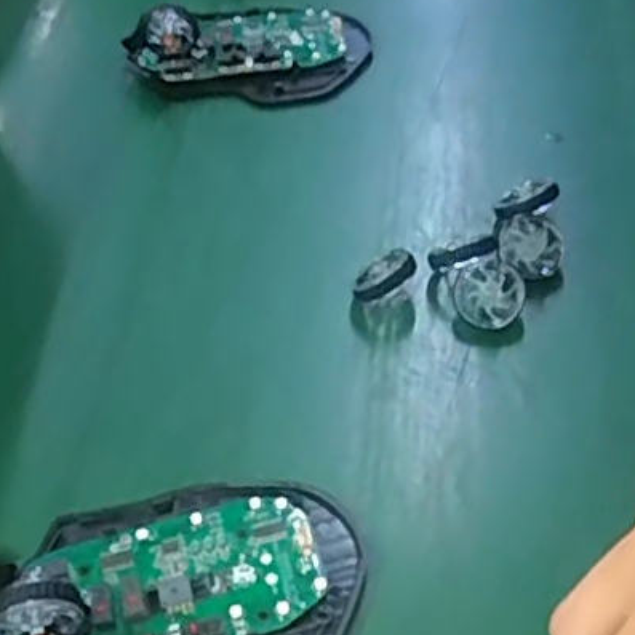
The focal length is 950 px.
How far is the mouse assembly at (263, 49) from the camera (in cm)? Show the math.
Endpoints: (126, 54), (372, 59)
Real size ≈ 11.9 cm
Size in the image = sqrt((372 - 126)^2 + (59 - 54)^2) = 246 px
Distance from the camera = focal length * real size / size in the image = 950 * 11.9 / 246 = 46.0 cm
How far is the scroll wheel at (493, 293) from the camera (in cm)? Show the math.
Endpoints: (491, 256), (491, 332)
Real size ≈ 2.9 cm
Size in the image = 332 - 256 = 76 px
Distance from the camera = focal length * real size / size in the image = 950 * 2.9 / 76 = 36.2 cm
